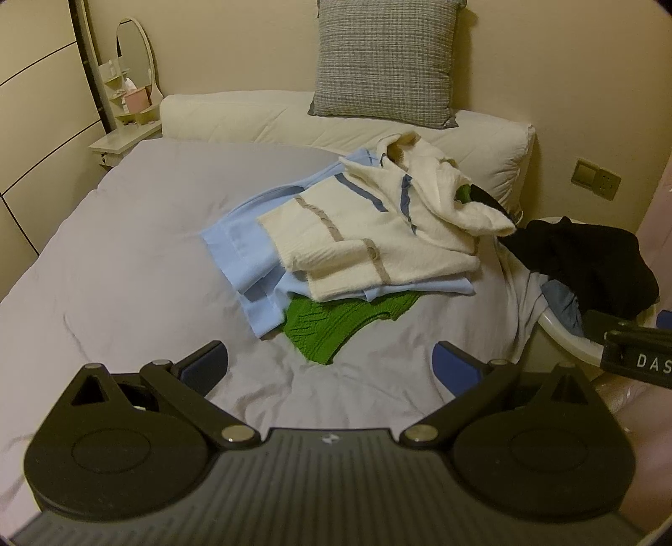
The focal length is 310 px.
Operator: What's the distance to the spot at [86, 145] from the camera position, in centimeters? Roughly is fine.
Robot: 148 cm or so.
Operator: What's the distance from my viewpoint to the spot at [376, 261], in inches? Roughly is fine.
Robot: Roughly 20 in.
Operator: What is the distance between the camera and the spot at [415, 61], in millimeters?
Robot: About 620 mm.
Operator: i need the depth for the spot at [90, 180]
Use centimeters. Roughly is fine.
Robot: Somewhere near 161 cm.
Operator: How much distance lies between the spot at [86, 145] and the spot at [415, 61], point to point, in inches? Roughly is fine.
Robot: Straight line: 80 in.
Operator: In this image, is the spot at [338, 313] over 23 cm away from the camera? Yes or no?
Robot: Yes.
